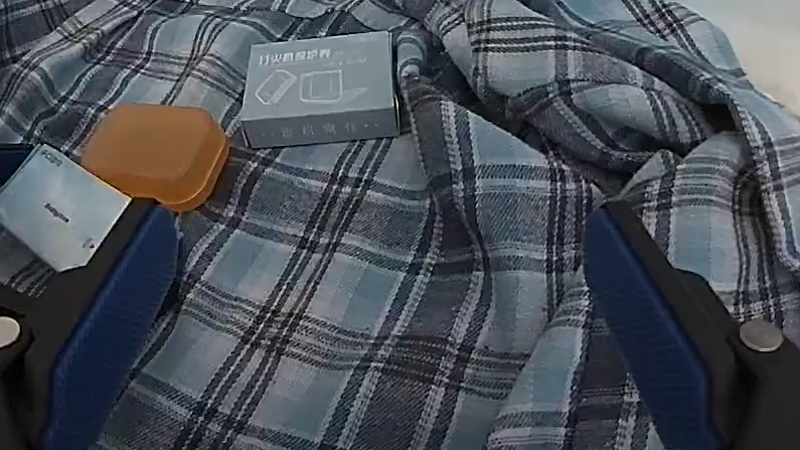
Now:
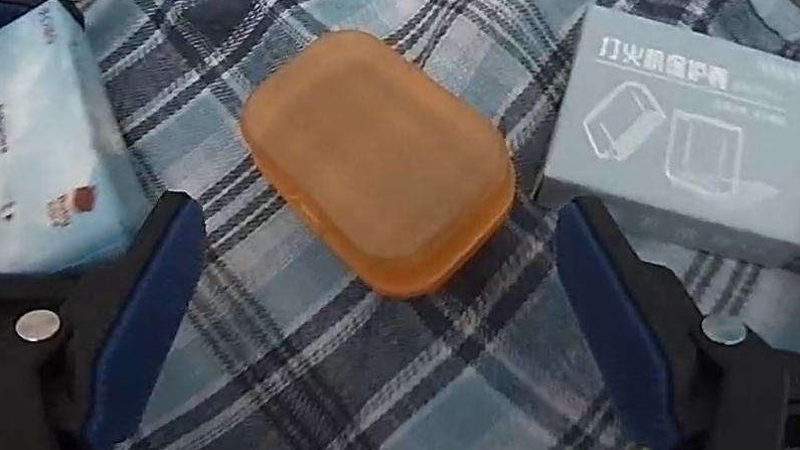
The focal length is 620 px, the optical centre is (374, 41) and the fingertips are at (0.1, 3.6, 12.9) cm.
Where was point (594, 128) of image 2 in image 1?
[260, 94]
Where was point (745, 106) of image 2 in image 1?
[342, 60]
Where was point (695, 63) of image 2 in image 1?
[311, 51]
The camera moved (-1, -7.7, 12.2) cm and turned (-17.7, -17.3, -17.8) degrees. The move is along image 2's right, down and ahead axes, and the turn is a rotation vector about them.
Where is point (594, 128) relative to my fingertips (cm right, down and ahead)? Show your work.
In image 1: (260, 94)
Lens distortion: small
With the camera's turn undone = (260, 94) rotated by (17.7, 17.3, 17.8) degrees = (466, -107)
Parallax in y = -107 - 128 = -235 px
Pixels from centre = -107 - 41 = -148 px
Depth = (focal length * move down - pixels from centre * move ahead) / parallax = (620 * (-7.7) - (-148) * 12.2) / (-235) = (-4774 - (-1805.6)) / (-235) = -2968.4 / (-235) = 12.6 cm
Right of the camera ≈ 4.7 cm
Down from the camera ≈ 1.9 cm
Offset = (right, down, depth) - fingertips = (4.7, 1.9, 12.6) - (0.1, 3.6, 12.9) = (4.6, -1.7, -0.3) cm
Would closing now pinch that exact spot? no
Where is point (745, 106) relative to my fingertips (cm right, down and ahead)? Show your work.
In image 1: (342, 60)
Lens distortion: significant, but it mostly cancels in the depth
With the camera's turn undone = (342, 60) rotated by (17.7, 17.3, 17.8) degrees = (560, -118)
Parallax in y = -118 - 106 = -224 px
Pixels from centre = -118 - 41 = -159 px
Depth = (focal length * move down - pixels from centre * move ahead) / parallax = (620 * (-7.7) - (-159) * 12.2) / (-224) = (-4774 - (-1939.8)) / (-224) = -2834.2 / (-224) = 12.7 cm
Right of the camera ≈ 8.8 cm
Down from the camera ≈ 1.5 cm
Offset = (right, down, depth) - fingertips = (8.8, 1.5, 12.7) - (0.1, 3.6, 12.9) = (8.7, -2.1, -0.2) cm
Would closing now pinch that exact spot? no
